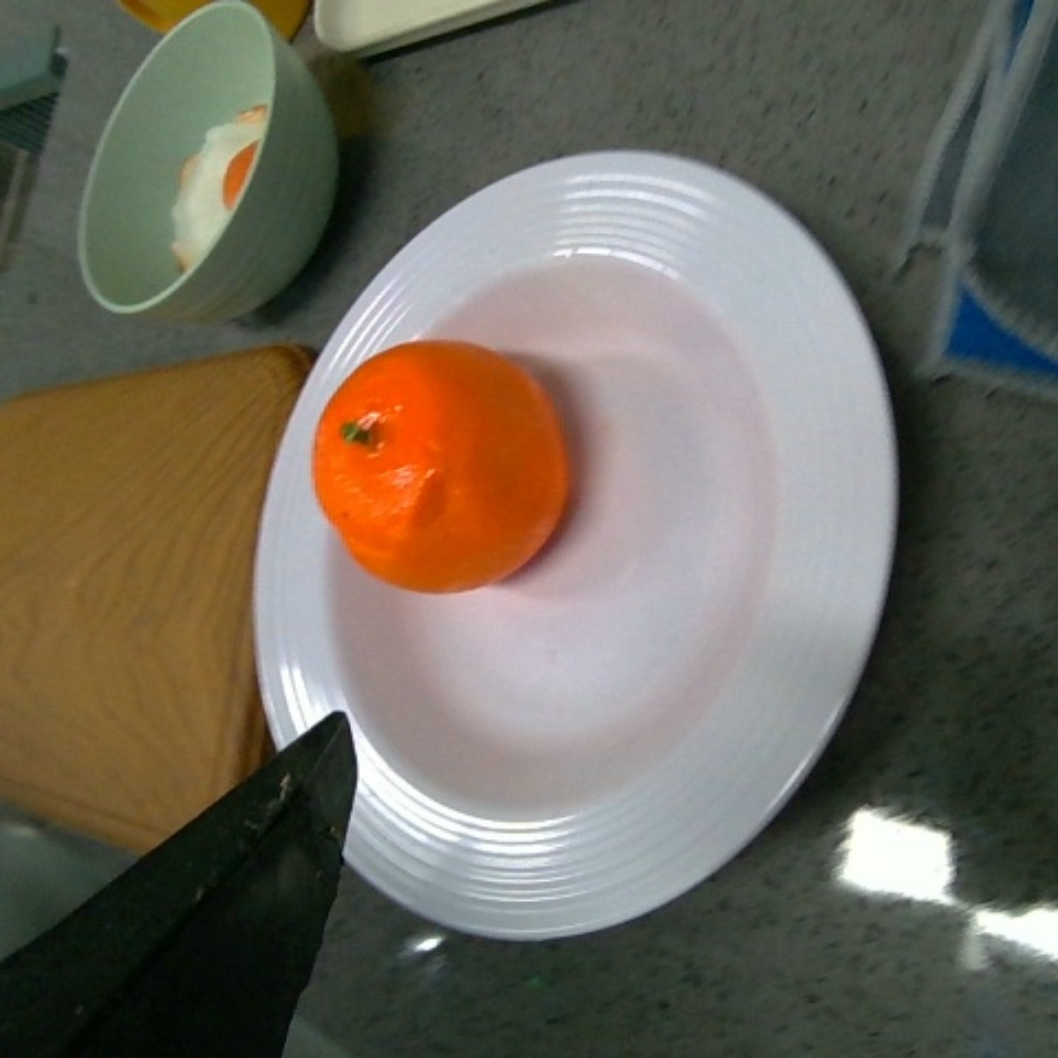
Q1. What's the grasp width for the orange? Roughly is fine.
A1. 73 millimetres

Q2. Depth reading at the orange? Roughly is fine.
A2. 230 millimetres

